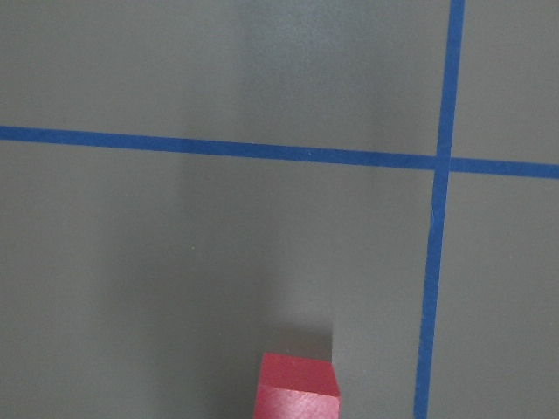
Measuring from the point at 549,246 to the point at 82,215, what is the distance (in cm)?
33.2

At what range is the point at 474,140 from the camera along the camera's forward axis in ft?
0.921

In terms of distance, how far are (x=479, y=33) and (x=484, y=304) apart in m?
0.189

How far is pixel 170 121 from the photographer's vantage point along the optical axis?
0.285 m

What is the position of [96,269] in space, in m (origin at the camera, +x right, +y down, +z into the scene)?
(-0.132, 0.044, 0.290)

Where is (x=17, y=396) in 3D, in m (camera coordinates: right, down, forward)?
(-0.193, 0.139, 0.294)

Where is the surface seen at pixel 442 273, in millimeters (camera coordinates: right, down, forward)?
(115, 46, 284)

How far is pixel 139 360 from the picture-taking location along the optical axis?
11.47 inches

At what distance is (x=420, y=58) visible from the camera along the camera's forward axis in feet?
0.917

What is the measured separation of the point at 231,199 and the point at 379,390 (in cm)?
17.3

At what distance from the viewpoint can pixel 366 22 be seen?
0.280 metres

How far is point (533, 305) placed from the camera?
0.931ft

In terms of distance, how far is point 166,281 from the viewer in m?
0.289

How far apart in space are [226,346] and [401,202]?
0.161m

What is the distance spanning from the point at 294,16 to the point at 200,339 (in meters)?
0.238

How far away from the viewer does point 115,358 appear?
0.292m

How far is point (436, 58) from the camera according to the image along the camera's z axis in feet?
0.916

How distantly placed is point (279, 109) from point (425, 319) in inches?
7.13
